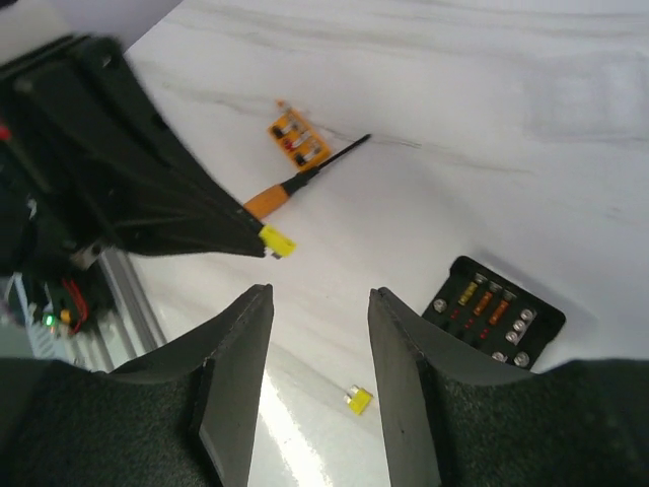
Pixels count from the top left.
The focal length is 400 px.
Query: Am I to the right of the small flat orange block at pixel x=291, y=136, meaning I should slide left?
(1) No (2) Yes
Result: 2
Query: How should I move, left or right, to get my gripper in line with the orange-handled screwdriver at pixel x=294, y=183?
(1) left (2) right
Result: 1
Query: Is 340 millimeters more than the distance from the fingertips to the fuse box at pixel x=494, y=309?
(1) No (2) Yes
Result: 2
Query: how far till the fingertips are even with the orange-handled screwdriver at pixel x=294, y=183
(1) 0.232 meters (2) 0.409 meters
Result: 1
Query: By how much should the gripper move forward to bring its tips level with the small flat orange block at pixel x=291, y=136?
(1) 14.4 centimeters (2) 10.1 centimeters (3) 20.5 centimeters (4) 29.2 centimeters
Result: 4
